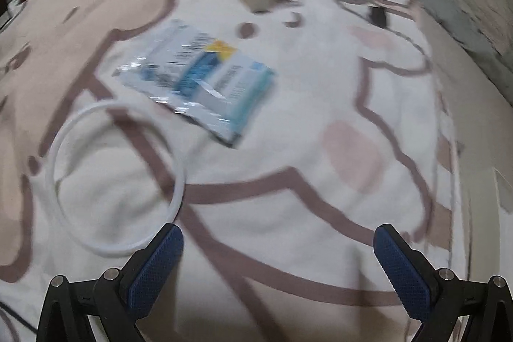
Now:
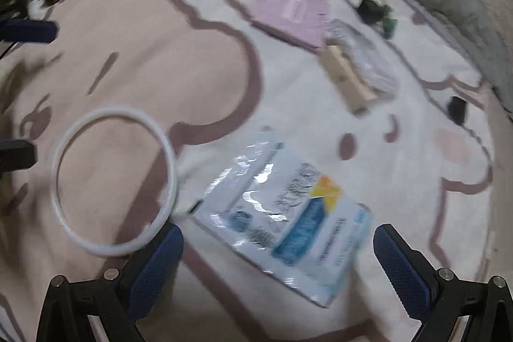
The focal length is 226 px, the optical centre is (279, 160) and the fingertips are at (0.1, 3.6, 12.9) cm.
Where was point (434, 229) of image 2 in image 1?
[357, 93]
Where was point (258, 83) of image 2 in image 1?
[173, 3]
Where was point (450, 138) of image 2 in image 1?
[370, 33]
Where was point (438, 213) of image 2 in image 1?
[360, 81]
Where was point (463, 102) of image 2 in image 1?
[381, 7]
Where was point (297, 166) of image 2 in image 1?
[194, 34]
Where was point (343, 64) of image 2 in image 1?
out of view
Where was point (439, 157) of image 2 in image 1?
[356, 42]
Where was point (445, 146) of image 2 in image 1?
[363, 37]
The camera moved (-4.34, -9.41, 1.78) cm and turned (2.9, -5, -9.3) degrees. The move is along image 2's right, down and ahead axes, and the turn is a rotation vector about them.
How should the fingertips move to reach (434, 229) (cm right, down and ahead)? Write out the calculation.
Same point in image 1: (357, 93)
Lens distortion: too large to triangulate
Depth ≈ 15.4 cm
Right of the camera ≈ 13.3 cm
Down from the camera ≈ 6.0 cm
From the fingertips = (right, down, depth) − fingertips = (13.3, 6.0, 15.4) − (0.1, 3.6, 12.9) = (13.2, 2.4, 2.5) cm
Between the fingers? no
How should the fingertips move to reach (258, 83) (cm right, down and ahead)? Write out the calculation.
Same point in image 1: (173, 3)
Lens distortion: too large to triangulate
Depth ≈ 14.5 cm
Right of the camera ≈ -1.4 cm
Down from the camera ≈ -5.1 cm
From the fingertips = (right, down, depth) − fingertips = (-1.4, -5.1, 14.5) − (0.1, 3.6, 12.9) = (-1.5, -8.7, 1.6) cm
Between the fingers? no
